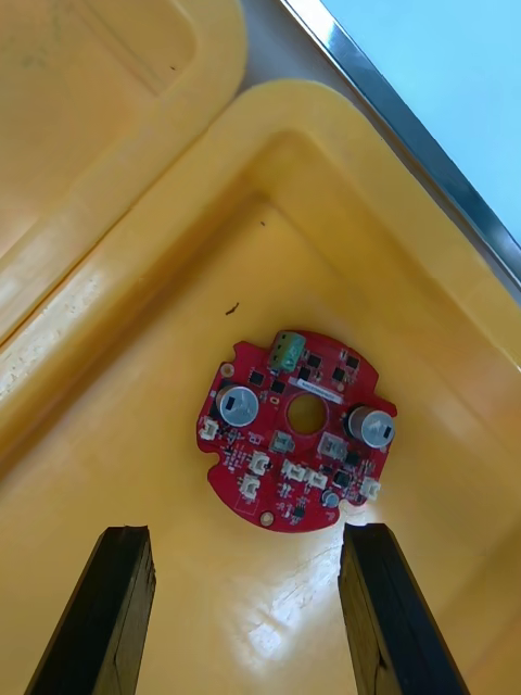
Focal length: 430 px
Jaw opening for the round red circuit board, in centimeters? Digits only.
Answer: 9.1
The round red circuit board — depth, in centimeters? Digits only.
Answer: 19.8
